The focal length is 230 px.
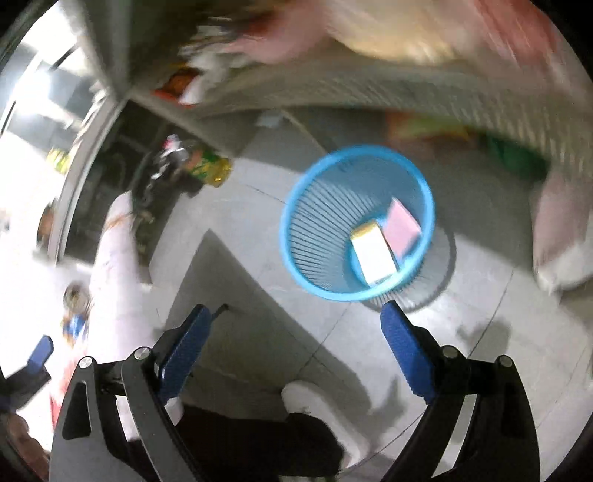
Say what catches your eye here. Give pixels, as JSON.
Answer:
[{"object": "blue mesh waste basket", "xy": [315, 200]}]

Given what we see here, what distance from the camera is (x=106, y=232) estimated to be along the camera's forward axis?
0.391 meters

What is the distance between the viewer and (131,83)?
55.9 centimetres

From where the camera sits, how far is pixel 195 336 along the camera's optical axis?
0.292 feet

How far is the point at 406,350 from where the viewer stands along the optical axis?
78 millimetres

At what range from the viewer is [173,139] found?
84.9cm

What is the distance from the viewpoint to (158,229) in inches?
59.88

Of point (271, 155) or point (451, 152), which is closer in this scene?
point (451, 152)

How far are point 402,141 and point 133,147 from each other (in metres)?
1.435

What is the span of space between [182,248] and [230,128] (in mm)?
673

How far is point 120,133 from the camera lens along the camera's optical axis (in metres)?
0.929

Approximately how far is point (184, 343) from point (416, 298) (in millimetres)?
439

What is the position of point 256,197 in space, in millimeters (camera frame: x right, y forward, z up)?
(-140, 841, 181)

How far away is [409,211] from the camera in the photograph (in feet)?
1.244

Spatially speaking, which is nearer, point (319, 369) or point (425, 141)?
point (425, 141)

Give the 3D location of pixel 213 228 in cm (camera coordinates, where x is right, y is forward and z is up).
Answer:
(-35.9, 97.8, 7.5)

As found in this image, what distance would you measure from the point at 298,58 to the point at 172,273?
1.202 metres

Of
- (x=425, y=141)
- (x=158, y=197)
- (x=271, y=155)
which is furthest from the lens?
(x=158, y=197)
